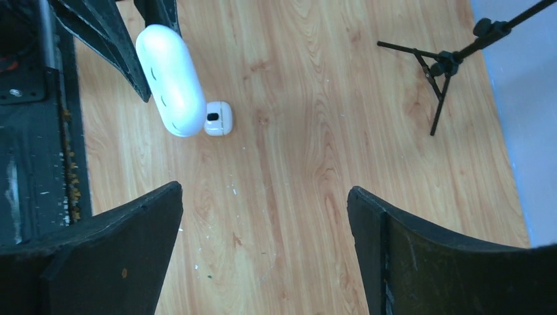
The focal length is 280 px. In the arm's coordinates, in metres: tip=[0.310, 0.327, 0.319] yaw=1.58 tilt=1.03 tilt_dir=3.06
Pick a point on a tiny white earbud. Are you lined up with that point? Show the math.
Tiny white earbud: pixel (219, 121)
Going straight down, the gripper lands at: (245, 195)
Offset right in the image ≈ -0.041 m
Offset up in the image ≈ 0.110 m
Image right, in the arm's axes = (cos(yaw), sin(yaw)) = (cos(1.58), sin(1.58)) = (-0.009, 1.000)
Image up, in the arm's axes = (-sin(yaw), cos(yaw)) = (-1.000, -0.009)
Move = offset right × image right + offset up × image up = -0.041 × (-0.009, 1.000) + 0.110 × (-1.000, -0.009) = (-0.110, -0.042) m
Goal = tip + move = (0.310, 0.327) + (-0.110, -0.042) = (0.200, 0.285) m
Length of the move = √((-0.110)² + (-0.042)²) = 0.118 m
Lined up (within 0.02 m)? 0.118 ≥ 0.02, so no
